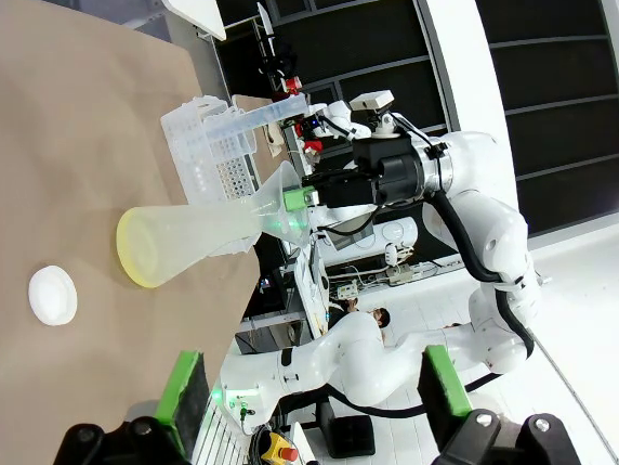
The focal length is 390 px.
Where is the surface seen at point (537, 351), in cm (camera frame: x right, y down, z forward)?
(217.2, 111.6, 316.8)

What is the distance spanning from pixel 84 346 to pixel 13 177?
17.4 cm

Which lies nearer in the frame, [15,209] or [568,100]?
[15,209]

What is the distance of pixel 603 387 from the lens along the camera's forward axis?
7.949 ft

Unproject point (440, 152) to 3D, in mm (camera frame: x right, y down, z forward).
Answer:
(172, -106, 486)

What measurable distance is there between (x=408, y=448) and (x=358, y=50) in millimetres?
4286

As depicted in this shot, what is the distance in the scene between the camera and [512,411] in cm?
266.4

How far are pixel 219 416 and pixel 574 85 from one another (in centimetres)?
544.7

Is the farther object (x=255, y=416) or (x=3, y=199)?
(x=255, y=416)

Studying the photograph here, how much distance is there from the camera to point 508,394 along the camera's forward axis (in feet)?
9.371

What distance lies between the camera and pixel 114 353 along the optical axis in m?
0.367

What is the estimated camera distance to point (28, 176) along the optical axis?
300 millimetres

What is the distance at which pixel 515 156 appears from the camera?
14.723 ft

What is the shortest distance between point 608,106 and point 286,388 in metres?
5.703

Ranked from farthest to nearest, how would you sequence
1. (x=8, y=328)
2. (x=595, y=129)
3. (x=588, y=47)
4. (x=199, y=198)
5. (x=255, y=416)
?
(x=595, y=129), (x=588, y=47), (x=255, y=416), (x=199, y=198), (x=8, y=328)

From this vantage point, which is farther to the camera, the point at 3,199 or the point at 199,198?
the point at 199,198

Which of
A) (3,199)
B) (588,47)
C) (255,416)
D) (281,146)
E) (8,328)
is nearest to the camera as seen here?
(8,328)

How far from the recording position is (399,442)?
2.788m

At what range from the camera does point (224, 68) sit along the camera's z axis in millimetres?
4484

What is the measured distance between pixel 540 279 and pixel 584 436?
2375mm

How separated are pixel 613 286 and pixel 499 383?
6.560 ft

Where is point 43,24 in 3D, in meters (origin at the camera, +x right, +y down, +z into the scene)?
(-0.311, -0.247, 0.335)

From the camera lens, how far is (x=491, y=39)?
157.10 inches
